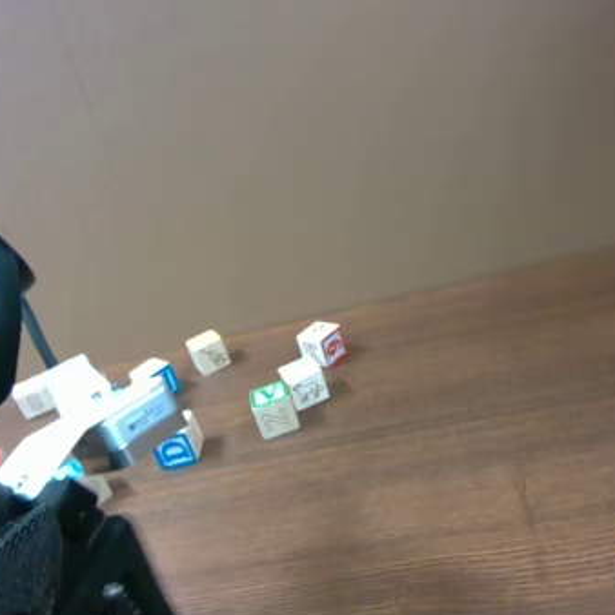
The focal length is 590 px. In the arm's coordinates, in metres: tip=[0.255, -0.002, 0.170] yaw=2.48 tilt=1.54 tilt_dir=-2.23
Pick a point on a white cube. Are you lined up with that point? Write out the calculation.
White cube: at (301, 373)
Going straight down, the gripper lands: below the image
Offset right in the image ≈ -0.077 m
Offset up in the image ≈ 0.342 m
Image right, in the arm's axes = (cos(yaw), sin(yaw)) = (cos(2.48), sin(2.48)) = (-0.789, 0.614)
Image up, in the arm's axes = (-sin(yaw), cos(yaw)) = (-0.614, -0.789)
Move = offset right × image right + offset up × image up = -0.077 × (-0.789, 0.614) + 0.342 × (-0.614, -0.789) = (-0.149, -0.317) m
New position = tip + move = (0.255, -0.002) + (-0.149, -0.317) = (0.106, -0.319) m
Distance to move = √((-0.149)² + (-0.317)²) = 0.350 m
Lined up (within 0.02 m)? 0.350 ≥ 0.02, so no
